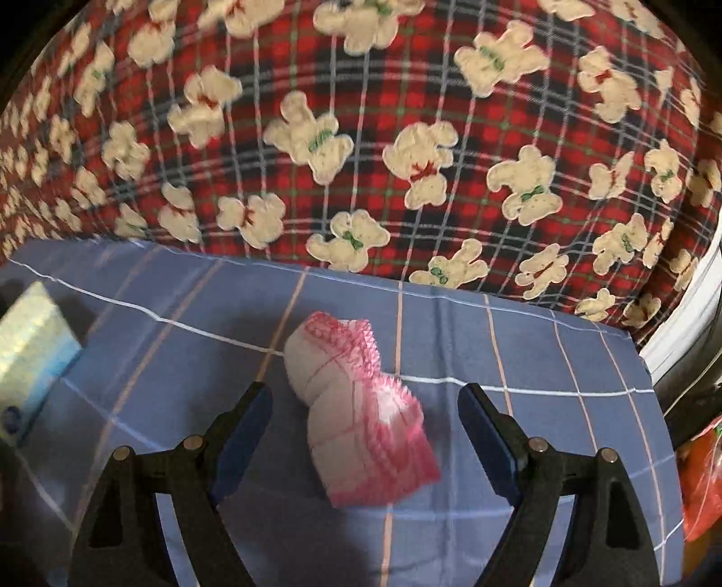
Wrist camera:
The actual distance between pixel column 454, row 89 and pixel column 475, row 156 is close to 2.3 inches.
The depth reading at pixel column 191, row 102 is 5.8 inches.
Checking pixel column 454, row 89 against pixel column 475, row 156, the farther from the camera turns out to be pixel column 475, row 156.
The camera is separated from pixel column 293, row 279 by 9.8 inches.
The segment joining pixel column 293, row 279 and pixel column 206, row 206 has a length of 4.7 inches.
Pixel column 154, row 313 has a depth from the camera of 7.5 inches.
